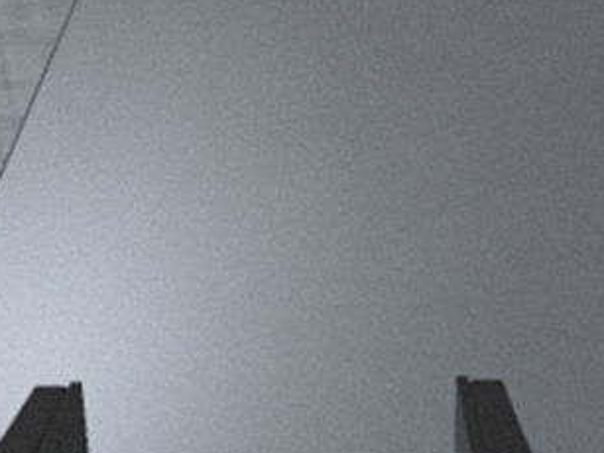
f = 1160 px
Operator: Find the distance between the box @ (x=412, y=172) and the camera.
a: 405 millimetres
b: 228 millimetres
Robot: b
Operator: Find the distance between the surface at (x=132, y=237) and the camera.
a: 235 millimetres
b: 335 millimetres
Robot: a
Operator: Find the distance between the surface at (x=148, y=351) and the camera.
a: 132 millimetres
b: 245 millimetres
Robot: b
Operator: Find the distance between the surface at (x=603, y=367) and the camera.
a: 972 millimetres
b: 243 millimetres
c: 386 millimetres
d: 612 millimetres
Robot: b
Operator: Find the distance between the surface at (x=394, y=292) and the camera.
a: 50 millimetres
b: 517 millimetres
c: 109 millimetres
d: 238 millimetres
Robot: d
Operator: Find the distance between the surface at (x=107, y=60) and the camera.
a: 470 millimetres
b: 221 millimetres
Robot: b
